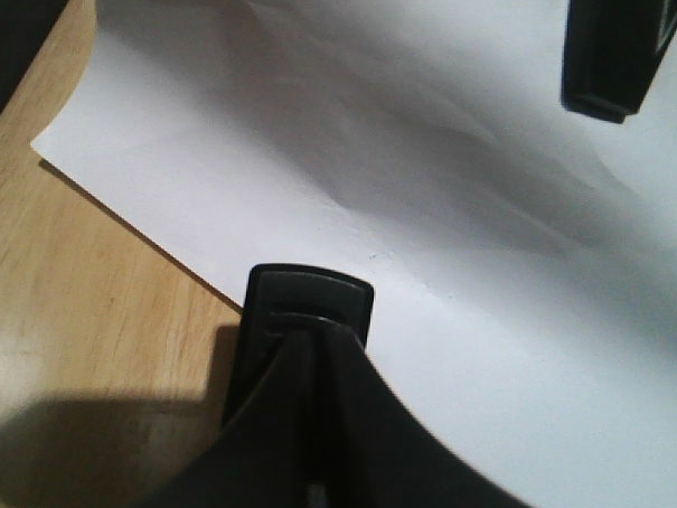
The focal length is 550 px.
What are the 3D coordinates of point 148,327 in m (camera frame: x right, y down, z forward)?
(-0.071, 0.027, 0.204)

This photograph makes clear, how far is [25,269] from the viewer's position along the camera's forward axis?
207 millimetres

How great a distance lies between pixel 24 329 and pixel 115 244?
0.143ft

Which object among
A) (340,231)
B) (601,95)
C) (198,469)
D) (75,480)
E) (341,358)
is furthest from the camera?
(340,231)

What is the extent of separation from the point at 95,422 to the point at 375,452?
154 mm

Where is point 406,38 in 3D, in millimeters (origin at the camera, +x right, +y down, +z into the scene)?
(26, -81, 206)

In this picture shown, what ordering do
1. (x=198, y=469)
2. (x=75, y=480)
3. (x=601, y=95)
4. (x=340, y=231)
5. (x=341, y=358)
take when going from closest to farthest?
1. (x=198, y=469)
2. (x=341, y=358)
3. (x=601, y=95)
4. (x=75, y=480)
5. (x=340, y=231)

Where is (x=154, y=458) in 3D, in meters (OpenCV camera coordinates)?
(-0.064, 0.071, 0.193)

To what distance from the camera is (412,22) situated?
20.6 centimetres

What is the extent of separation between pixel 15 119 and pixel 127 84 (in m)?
0.052

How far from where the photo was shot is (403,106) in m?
0.217

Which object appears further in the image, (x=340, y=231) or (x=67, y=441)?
(x=340, y=231)

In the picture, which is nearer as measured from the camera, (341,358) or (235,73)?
(341,358)

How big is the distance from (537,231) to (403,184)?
6.0 cm

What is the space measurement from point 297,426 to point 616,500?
6.94 inches

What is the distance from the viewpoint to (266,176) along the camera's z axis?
0.754 feet

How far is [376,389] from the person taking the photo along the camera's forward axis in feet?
0.300

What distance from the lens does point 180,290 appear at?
210 mm

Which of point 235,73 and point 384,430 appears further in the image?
point 235,73

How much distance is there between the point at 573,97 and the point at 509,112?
0.285 feet

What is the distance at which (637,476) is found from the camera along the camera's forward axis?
0.211 metres

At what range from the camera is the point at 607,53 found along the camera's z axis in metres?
0.137

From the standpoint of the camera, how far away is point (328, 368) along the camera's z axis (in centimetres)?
9.9
